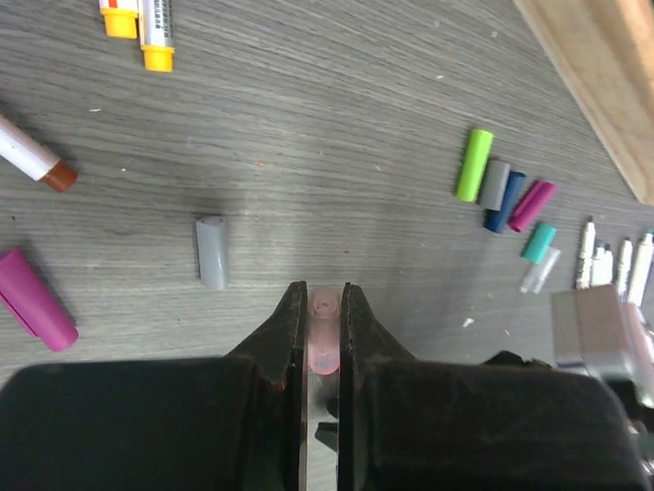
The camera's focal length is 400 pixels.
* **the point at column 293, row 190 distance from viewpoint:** 187 millimeters
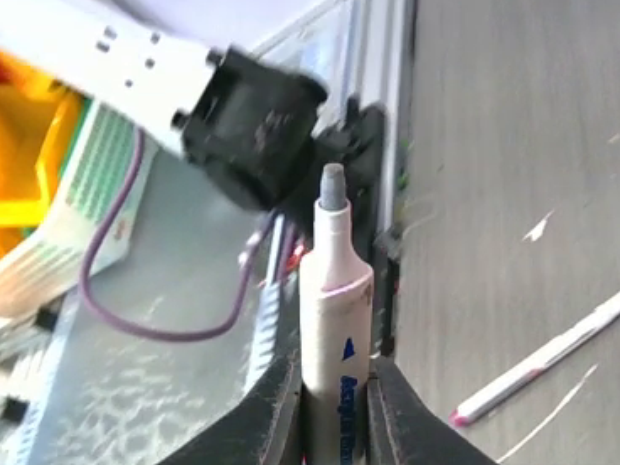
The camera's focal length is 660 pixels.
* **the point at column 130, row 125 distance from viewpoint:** 803 millimeters
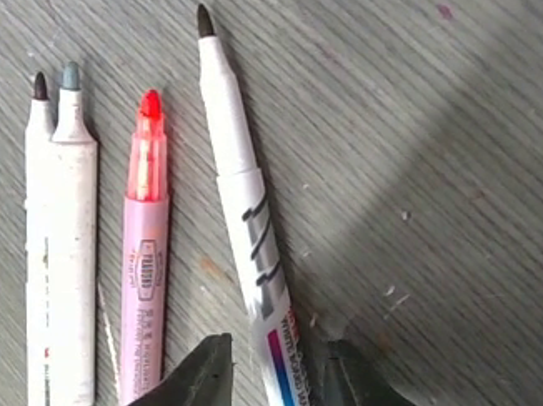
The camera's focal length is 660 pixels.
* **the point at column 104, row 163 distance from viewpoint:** 178 millimeters
